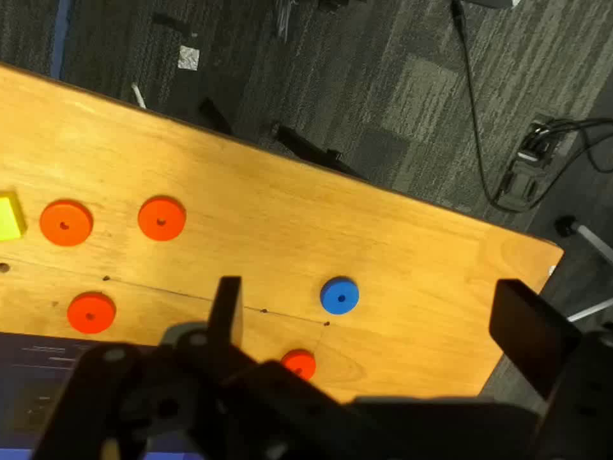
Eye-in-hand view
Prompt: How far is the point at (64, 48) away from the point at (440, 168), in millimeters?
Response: 1049 mm.

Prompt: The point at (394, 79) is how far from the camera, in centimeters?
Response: 128.1 cm.

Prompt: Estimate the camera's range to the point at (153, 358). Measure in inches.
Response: 4.5 in.

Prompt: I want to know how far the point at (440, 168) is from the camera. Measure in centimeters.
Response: 142.4 cm.

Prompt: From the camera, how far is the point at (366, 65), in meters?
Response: 1.245 m.

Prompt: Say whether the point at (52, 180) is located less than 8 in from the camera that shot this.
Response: Nope.

